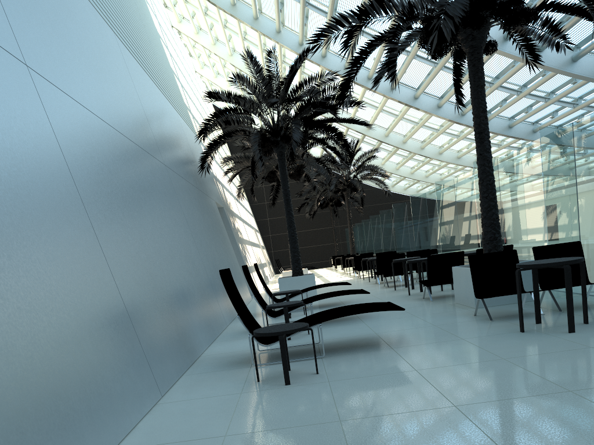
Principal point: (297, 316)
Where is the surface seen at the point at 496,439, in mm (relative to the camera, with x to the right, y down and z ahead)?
(1154, 711, 2922)

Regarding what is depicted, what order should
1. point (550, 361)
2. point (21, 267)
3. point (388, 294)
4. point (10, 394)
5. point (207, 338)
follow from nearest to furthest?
point (10, 394), point (21, 267), point (550, 361), point (207, 338), point (388, 294)

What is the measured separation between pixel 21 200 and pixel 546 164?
730cm

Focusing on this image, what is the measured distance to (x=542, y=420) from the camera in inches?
122

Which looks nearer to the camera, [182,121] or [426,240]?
[182,121]

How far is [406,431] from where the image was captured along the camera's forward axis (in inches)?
127

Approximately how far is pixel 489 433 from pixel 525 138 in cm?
1971

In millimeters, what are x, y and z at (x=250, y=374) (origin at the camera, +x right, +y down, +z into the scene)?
(-499, 623, 5469)

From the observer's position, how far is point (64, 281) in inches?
148

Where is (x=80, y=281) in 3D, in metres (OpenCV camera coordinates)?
(-1.74, -0.28, 4.06)

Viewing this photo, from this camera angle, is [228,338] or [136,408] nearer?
[136,408]

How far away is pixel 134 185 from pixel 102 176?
4.06 feet

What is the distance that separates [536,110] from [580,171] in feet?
37.6

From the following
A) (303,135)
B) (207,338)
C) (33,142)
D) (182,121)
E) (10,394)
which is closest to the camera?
(10,394)

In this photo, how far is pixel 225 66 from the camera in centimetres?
2787

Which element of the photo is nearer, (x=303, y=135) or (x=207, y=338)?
(x=207, y=338)

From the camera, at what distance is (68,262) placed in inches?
156

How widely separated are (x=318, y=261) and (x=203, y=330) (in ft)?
103

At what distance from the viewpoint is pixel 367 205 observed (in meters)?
38.2

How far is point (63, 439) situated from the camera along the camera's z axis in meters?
3.03

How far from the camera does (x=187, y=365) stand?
20.3 ft

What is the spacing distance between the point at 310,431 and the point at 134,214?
13.5 feet

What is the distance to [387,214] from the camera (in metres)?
21.8
